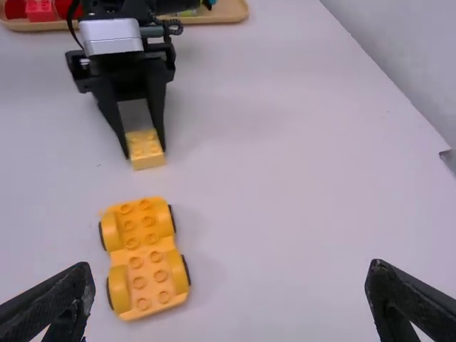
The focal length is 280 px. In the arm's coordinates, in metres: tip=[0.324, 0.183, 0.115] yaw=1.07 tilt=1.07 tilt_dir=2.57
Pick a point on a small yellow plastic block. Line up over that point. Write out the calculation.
Small yellow plastic block: pixel (147, 278)
Where the gripper would land: (207, 328)
Error right in the picture ≈ -0.048 m
Error up in the picture ≈ 0.032 m
Picture right, in the arm's axes = (cos(yaw), sin(yaw)) = (cos(1.07), sin(1.07)) = (0.480, 0.877)
Picture up, in the arm's axes = (-sin(yaw), cos(yaw)) = (-0.877, 0.480)
Move = error right · picture right + error up · picture up = -0.048 · (0.480, 0.877) + 0.032 · (-0.877, 0.480) = (-0.051, -0.027) m
Goal = tip + move = (0.324, 0.183) + (-0.051, -0.027) = (0.273, 0.156) m
Length of the move = √((-0.051)² + (-0.027)²) = 0.058 m
Already lined up (within 0.02 m)? 0.058 ≥ 0.02, so no
